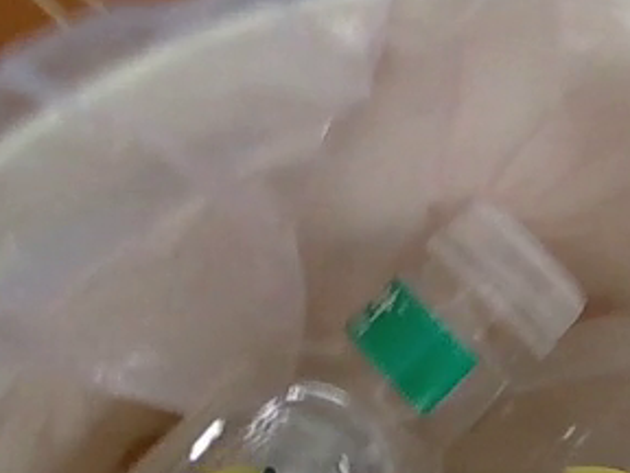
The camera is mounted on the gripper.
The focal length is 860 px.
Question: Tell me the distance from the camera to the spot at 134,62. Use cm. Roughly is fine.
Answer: 13

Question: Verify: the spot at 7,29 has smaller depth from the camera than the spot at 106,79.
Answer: No

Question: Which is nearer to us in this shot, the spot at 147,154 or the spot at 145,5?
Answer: spot at 147,154

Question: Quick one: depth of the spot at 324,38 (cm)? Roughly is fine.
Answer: 14

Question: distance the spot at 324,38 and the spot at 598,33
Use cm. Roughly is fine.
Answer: 5

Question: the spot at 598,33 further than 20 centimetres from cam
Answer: No

